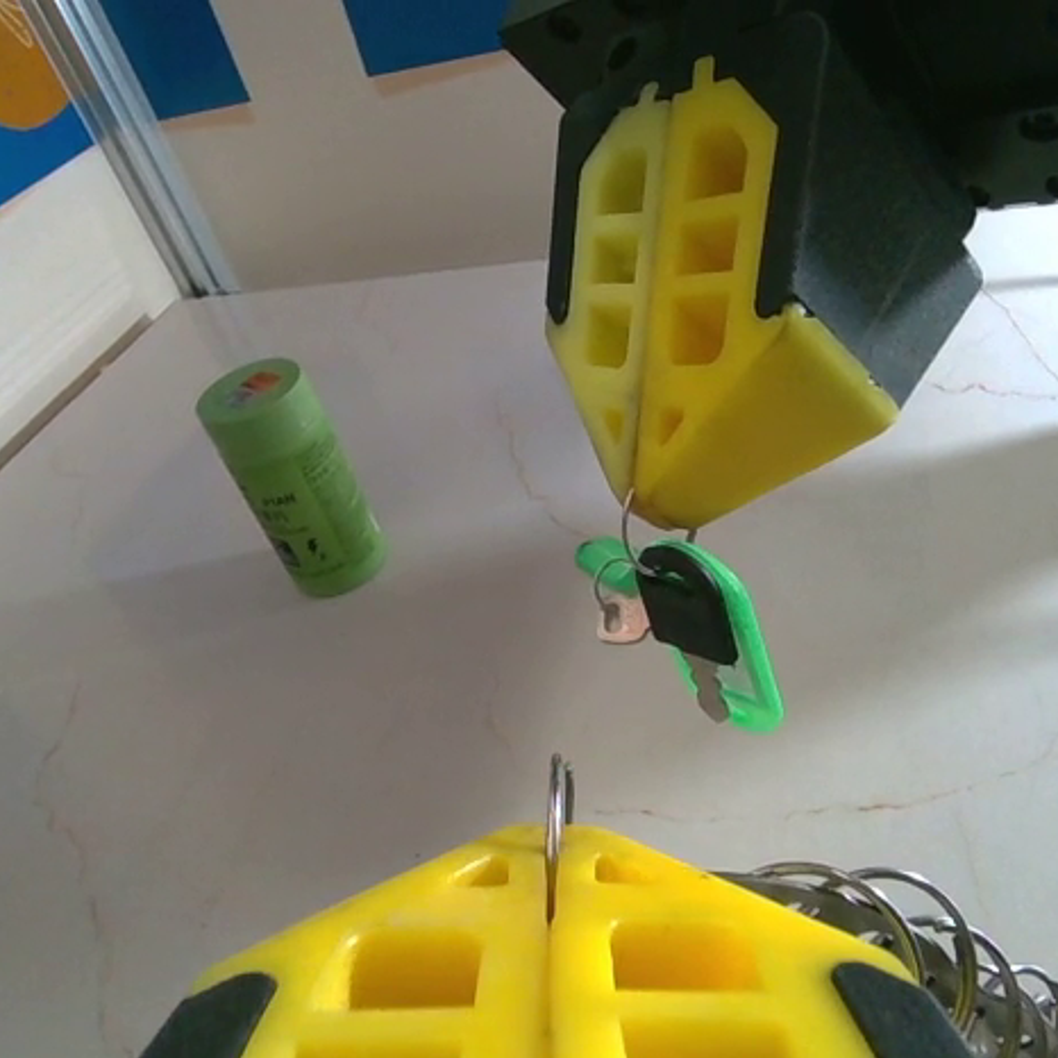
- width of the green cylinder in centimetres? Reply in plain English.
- In reality, the green cylinder is 4.9 centimetres wide.
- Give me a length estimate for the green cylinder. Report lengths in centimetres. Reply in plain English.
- Physically, the green cylinder is about 11.4 centimetres in length.
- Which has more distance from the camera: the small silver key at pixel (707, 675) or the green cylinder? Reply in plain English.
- Of the green cylinder and the small silver key at pixel (707, 675), the one with the larger depth is the green cylinder.
